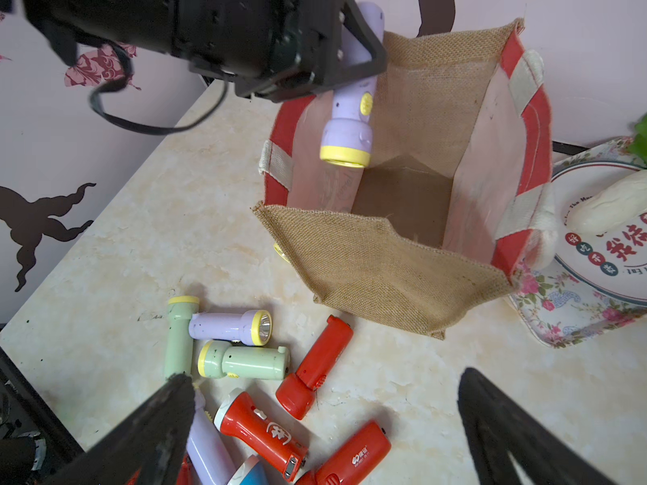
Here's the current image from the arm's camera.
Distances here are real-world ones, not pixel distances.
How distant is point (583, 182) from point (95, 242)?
Straight line: 87.8cm.
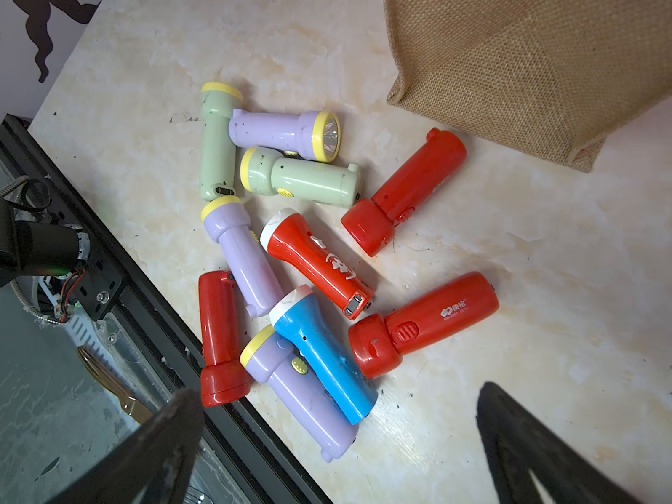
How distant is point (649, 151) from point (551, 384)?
Straight line: 19.4cm.
